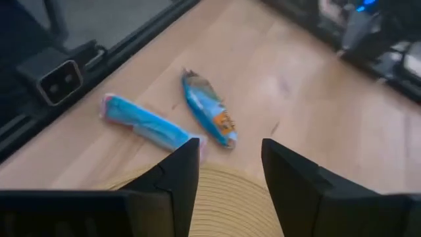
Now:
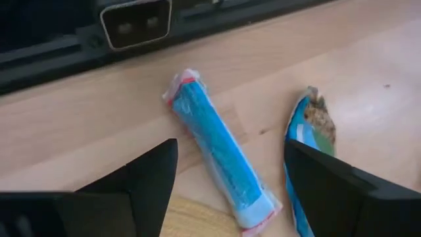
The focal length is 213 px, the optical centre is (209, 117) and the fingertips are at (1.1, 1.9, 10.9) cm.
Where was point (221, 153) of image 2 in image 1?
[150, 123]
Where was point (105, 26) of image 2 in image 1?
[44, 91]
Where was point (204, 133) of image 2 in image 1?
[134, 119]
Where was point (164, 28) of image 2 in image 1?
[78, 79]
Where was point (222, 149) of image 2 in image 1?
[149, 121]
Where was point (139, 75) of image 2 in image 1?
[78, 114]
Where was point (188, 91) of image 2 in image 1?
[111, 103]
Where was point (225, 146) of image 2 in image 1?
[150, 119]
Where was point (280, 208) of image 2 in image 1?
[206, 139]
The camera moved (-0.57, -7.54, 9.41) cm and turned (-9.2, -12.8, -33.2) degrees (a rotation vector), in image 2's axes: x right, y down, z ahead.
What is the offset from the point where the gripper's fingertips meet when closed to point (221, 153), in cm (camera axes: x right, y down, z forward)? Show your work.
In image 1: (150, 123)
Lens distortion: small
Corrected for the turn = (150, 123) rotated by (9.2, 12.8, 33.2) degrees = (212, 71)
Shift in y = 71 - 153 = -82 px
Pixels from centre = 71 - 117 = -46 px
Depth = (focal length * move down - pixels from centre * move ahead) / shift = (213 * (-7.54) - (-46) * 9.41) / (-82) = (-1606.02 - (-432.86)) / (-82) = -1173.16 / (-82) = 14.3 cm
Right of the camera = (x - centre x) * depth / focal length = (221 - 209) * 14.3 / 213 = 0.8 cm
Down from the camera = (y - centre y) * depth / focal length = (153 - 117) * 14.3 / 213 = 2.4 cm
From the fingertips = (right, down, depth) - fingertips = (0.8, 2.4, 14.3) - (1.1, 1.9, 10.9) = (-0.3, 0.5, 3.4) cm
Between the fingers? no
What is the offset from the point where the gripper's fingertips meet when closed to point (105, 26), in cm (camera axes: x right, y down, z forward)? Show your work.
In image 1: (44, 91)
Lens distortion: small
Corrected for the turn = (44, 91) rotated by (9.2, 12.8, 33.2) degrees = (146, -7)
Shift in x = 146 - 105 = 41 px
Pixels from centre = 146 - 209 = -63 px
Depth = (focal length * move right - pixels from centre * move ahead) / shift = (213 * (-0.57) - (-63) * 9.41) / 41 = (-121.41 - (-592.83)) / 41 = 471.42 / 41 = 11.5 cm
Right of the camera = (x - centre x) * depth / focal length = (105 - 209) * 11.5 / 213 = -5.6 cm
Down from the camera = (y - centre y) * depth / focal length = (26 - 117) * 11.5 / 213 = -4.9 cm
From the fingertips = (right, down, depth) - fingertips = (-5.6, -4.9, 11.5) - (1.1, 1.9, 10.9) = (-6.7, -6.8, 0.6) cm
Between the fingers? no
